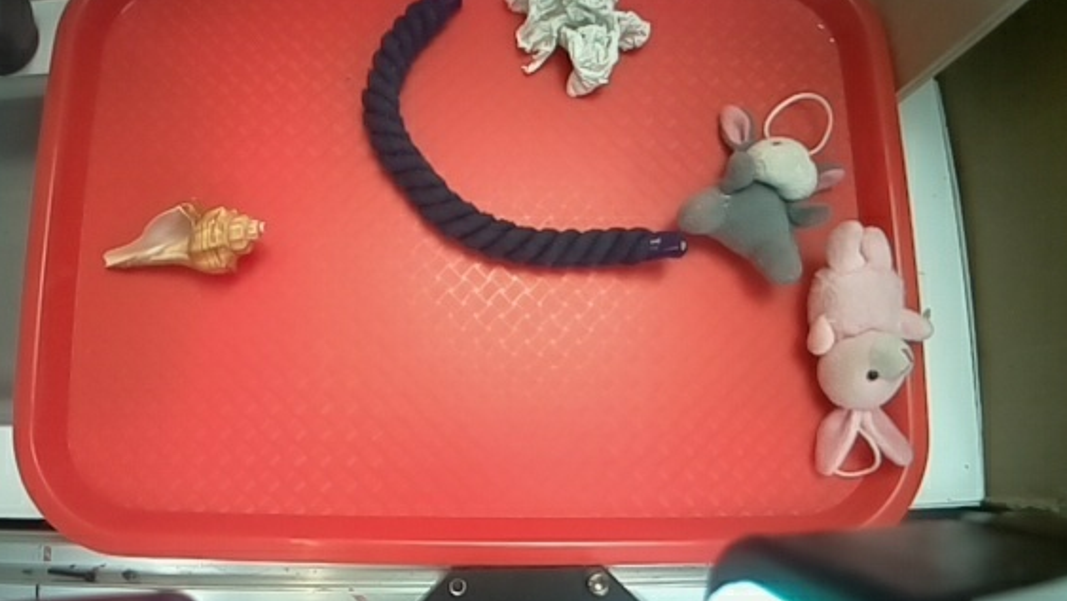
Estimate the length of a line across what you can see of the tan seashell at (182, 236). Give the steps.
True size: about 2.9 cm
Edge pixels: (181, 266), (185, 204)
Size in the image = sqrt((185 - 181)^2 + (266 - 204)^2) = 62 px
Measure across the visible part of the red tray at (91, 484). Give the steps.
True size: about 42.0 cm
Edge pixels: (29, 245), (910, 245)
Size in the image = 910 - 29 = 881 px
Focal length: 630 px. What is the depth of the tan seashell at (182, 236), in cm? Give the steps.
Depth = focal length * true size / size in the image = 630 * 2.9 / 62 = 29.5 cm
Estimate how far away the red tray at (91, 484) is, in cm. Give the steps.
Depth = focal length * true size / size in the image = 630 * 42.0 / 881 = 30.0 cm
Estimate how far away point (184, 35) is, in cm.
30.7
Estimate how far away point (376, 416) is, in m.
0.290
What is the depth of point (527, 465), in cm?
28.9
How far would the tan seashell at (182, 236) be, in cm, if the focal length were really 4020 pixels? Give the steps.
Depth = focal length * true size / size in the image = 4020 * 2.9 / 62 = 188.0 cm
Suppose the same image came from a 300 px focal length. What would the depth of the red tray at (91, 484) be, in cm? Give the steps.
Depth = focal length * true size / size in the image = 300 * 42.0 / 881 = 14.3 cm
